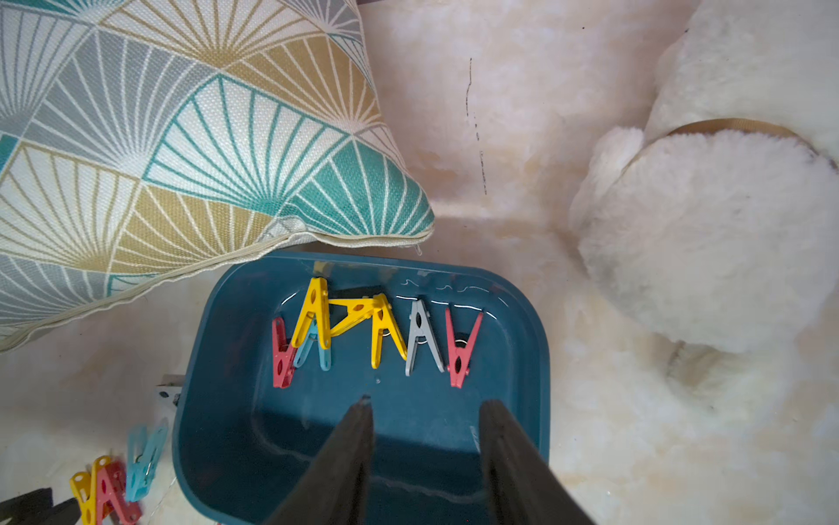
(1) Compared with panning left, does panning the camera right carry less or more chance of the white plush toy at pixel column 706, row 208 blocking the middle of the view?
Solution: more
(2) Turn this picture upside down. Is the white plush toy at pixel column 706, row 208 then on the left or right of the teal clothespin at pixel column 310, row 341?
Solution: left
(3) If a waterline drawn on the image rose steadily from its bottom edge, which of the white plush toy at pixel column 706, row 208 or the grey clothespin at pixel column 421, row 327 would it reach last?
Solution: the white plush toy
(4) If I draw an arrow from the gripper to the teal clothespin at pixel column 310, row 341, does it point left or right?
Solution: left
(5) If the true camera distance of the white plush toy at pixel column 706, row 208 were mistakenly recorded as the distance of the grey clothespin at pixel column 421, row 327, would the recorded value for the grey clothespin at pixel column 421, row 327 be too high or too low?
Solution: too low
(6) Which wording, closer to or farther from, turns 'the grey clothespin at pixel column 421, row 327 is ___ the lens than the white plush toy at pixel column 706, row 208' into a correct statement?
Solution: farther from
